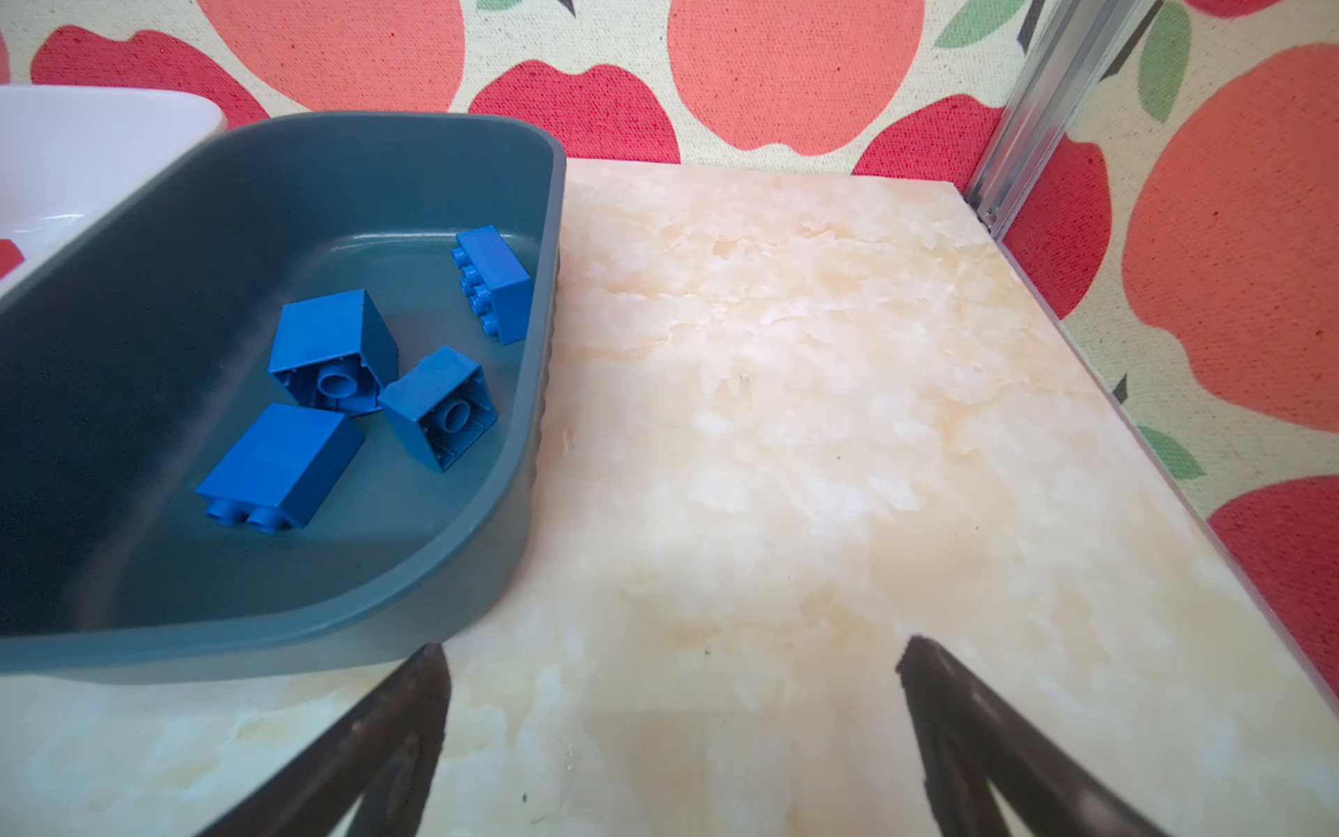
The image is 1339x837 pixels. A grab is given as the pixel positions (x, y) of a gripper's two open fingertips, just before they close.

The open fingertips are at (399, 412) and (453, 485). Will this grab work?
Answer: Yes

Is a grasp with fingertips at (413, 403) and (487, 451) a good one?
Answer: Yes

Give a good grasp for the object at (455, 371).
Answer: [[400, 483], [497, 382]]

